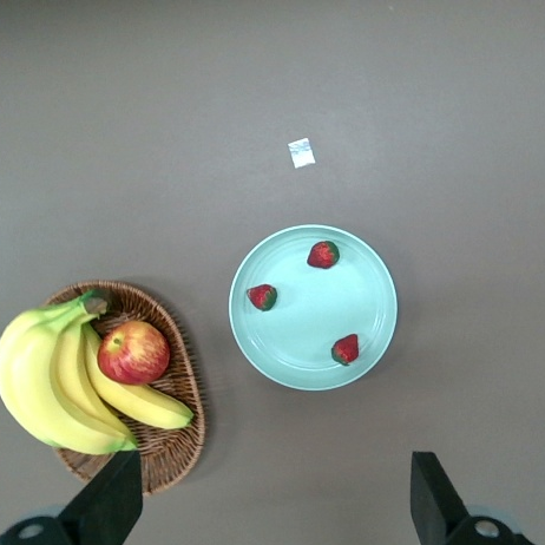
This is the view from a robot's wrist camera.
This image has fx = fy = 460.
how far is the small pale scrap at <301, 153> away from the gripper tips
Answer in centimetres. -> 43.1 centimetres
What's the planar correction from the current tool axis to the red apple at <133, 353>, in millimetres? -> left 183 millimetres and down 40 millimetres
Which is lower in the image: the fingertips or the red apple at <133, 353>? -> the fingertips
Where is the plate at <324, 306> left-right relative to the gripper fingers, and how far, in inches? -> right 1.2 inches
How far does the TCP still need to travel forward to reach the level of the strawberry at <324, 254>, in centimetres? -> 37.1 centimetres
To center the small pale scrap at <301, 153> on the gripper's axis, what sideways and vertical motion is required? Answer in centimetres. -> right 0.3 centimetres and up 18.6 centimetres
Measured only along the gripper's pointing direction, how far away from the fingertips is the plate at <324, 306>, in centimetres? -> 39.2 centimetres
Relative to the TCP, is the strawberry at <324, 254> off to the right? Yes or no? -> yes
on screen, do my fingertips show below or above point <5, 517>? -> above
